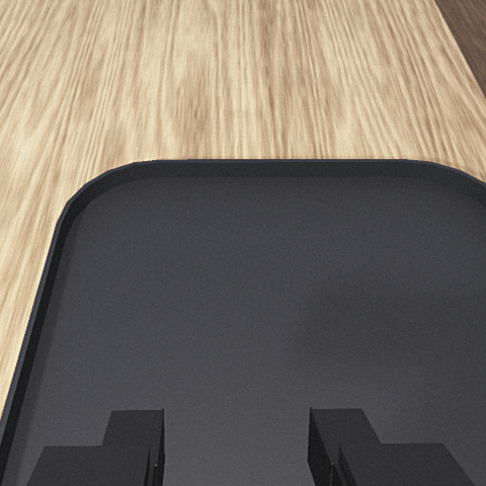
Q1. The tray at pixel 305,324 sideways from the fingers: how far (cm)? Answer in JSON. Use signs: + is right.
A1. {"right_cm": 4.3}

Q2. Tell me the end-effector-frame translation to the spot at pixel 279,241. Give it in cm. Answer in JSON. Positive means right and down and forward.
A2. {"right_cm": 3.6, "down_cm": -1.5, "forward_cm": 17.0}

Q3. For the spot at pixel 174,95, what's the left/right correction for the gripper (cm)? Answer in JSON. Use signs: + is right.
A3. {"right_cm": -2.8}

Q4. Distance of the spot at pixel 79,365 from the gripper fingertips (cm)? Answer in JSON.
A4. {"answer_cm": 13.4}

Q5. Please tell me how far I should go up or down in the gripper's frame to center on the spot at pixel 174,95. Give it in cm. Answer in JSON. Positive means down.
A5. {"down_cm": -9.9}

